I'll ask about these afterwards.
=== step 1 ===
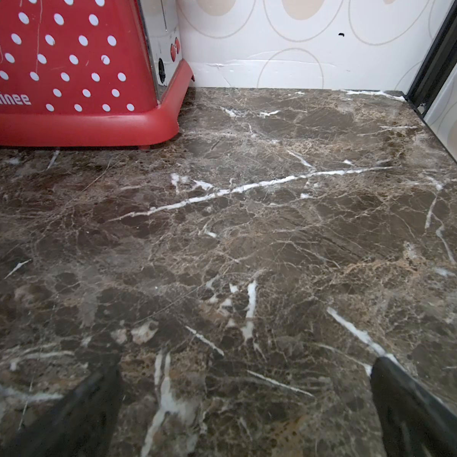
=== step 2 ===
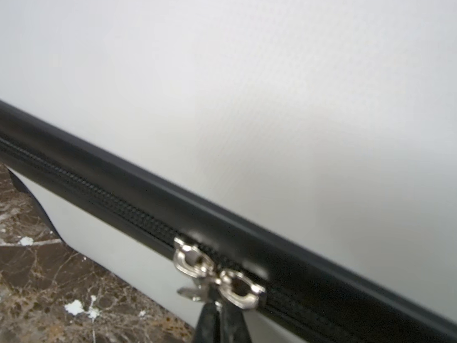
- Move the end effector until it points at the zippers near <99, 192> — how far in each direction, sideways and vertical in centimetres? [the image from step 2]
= left by 4.1 and up by 3.6
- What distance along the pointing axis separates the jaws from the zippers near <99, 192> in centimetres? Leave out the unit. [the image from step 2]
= 1.4
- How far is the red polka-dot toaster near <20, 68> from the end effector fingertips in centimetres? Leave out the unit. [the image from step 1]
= 27.2
